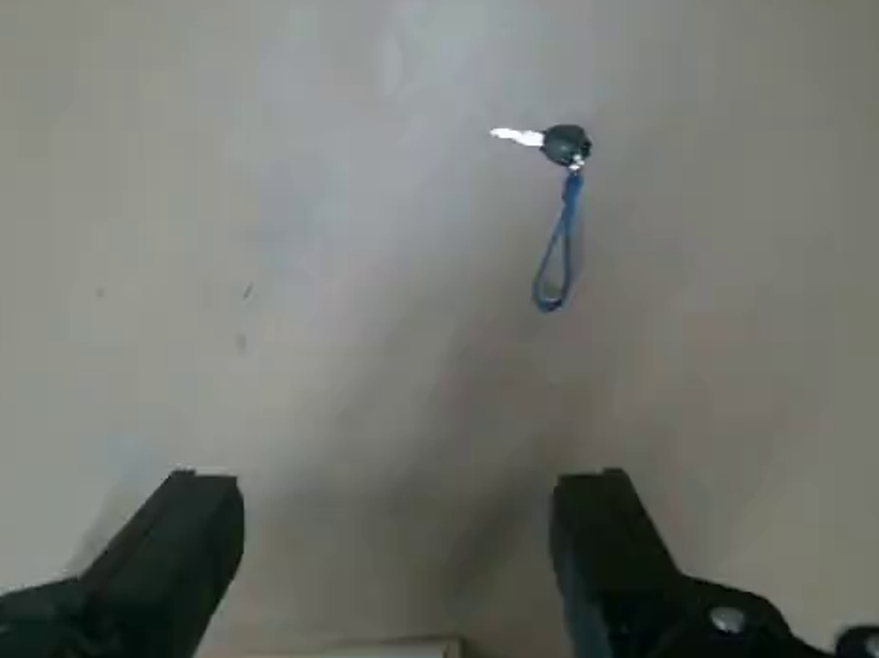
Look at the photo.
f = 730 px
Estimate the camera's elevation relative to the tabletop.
50.1 cm
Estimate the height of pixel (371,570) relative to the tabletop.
0.0 cm
